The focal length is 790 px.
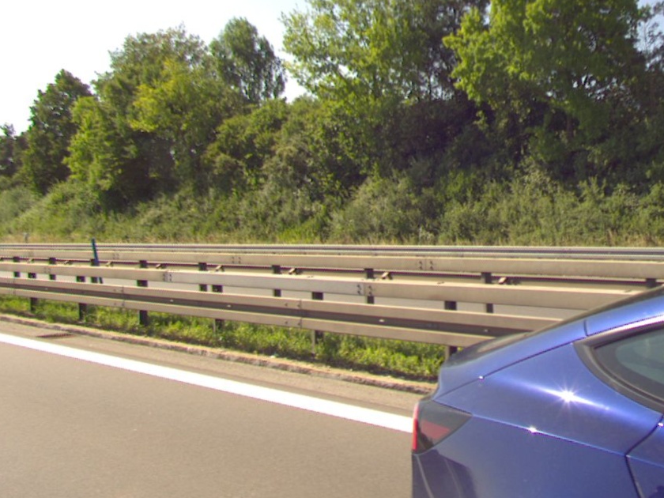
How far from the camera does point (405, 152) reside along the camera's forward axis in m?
35.5

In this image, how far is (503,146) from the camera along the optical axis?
107 ft

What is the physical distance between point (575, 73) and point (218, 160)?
890 inches

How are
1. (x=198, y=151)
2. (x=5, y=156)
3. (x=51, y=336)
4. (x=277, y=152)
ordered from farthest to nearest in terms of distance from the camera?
(x=5, y=156) → (x=198, y=151) → (x=277, y=152) → (x=51, y=336)

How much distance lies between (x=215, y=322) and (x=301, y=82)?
28751 millimetres

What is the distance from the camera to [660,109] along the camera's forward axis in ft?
85.8

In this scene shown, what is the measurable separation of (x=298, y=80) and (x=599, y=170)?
16181mm

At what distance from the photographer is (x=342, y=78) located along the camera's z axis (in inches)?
1461

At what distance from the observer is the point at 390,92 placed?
3801 cm

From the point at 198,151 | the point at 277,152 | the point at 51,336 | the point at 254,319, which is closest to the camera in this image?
the point at 254,319

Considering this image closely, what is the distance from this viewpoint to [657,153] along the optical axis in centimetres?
2560

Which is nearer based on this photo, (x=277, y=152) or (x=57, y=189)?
(x=277, y=152)

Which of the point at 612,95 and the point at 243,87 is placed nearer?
the point at 612,95

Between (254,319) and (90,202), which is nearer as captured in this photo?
(254,319)

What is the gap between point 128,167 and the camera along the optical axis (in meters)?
54.1

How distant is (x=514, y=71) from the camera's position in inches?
1120

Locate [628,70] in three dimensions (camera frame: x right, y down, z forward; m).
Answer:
(11.49, -6.77, 29.23)

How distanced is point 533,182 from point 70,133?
49.6m

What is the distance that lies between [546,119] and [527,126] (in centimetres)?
423

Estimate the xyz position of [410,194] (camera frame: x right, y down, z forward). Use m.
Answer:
(3.40, -2.28, 33.47)

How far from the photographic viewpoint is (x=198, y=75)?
167 ft

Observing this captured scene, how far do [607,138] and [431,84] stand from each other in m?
10.4

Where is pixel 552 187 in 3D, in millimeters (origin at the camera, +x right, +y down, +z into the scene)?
(8312, -2261, 28923)
